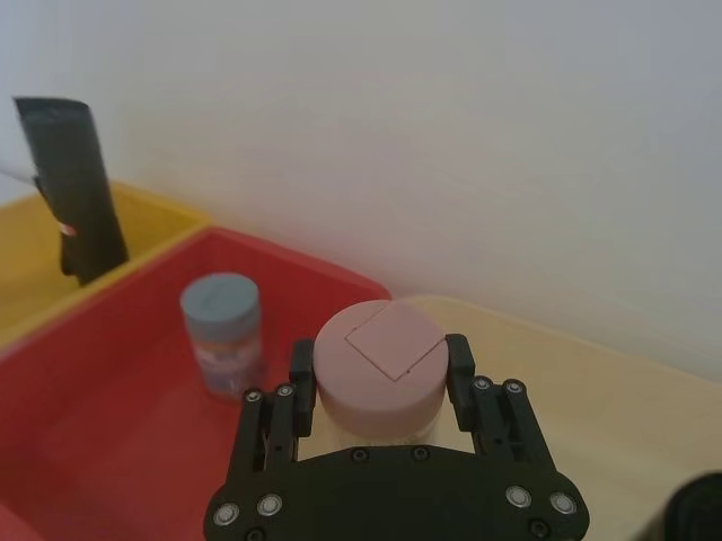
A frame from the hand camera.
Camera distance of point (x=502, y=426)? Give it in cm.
about 13.9 cm

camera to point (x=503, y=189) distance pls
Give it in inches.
about 11.3 in

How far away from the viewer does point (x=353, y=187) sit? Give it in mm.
about 349 mm

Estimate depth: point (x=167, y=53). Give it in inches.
about 14.5 in

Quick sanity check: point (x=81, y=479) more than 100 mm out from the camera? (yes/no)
yes

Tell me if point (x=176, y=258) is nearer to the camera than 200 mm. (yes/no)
no

